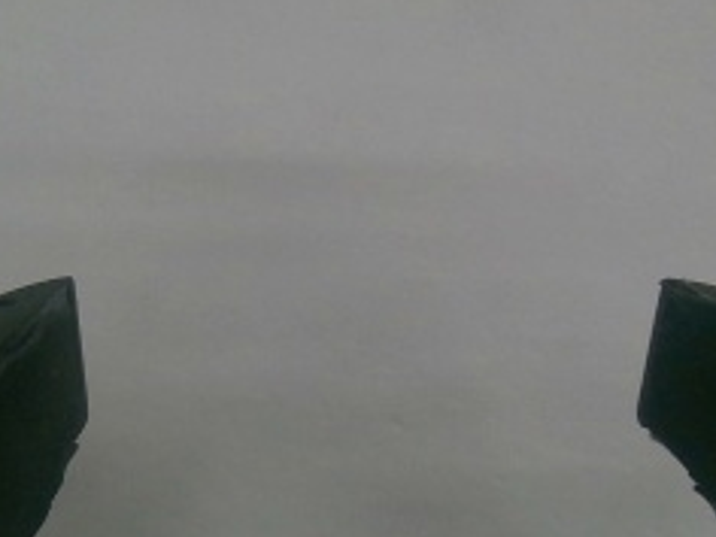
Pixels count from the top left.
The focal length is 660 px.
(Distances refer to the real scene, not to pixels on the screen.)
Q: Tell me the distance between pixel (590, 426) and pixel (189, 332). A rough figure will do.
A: 8 cm
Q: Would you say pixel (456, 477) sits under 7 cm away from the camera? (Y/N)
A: N
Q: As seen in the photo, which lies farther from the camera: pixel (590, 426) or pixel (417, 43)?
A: pixel (417, 43)
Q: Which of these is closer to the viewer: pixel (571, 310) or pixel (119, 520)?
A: pixel (119, 520)
